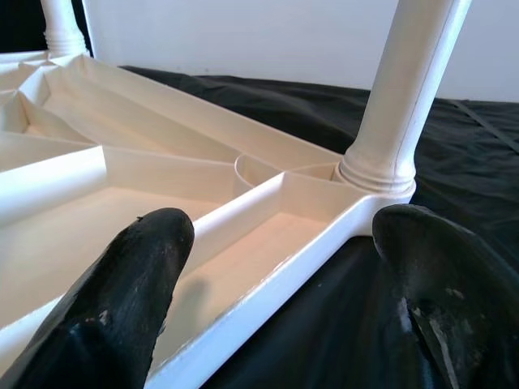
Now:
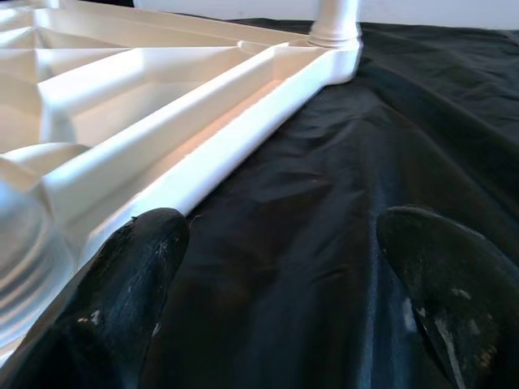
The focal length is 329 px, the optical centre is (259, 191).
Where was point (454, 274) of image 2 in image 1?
on the gripper
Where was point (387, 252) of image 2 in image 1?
on the gripper
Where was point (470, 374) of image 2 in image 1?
on the gripper
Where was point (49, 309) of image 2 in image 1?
on the gripper
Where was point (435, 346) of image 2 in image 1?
on the gripper
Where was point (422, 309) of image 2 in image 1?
on the gripper
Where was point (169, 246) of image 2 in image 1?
on the gripper
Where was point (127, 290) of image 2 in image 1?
on the gripper
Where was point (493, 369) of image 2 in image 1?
on the gripper
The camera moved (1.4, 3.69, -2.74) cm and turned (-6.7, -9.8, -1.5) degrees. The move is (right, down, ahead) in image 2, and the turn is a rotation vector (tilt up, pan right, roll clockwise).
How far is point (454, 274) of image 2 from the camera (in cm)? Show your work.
Match in image 1: it moves with the camera, so can't triangulate
Depth by eye ≈ 6.8 cm
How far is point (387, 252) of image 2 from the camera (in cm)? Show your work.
Match in image 1: it moves with the camera, so can't triangulate
Depth by eye ≈ 9.4 cm
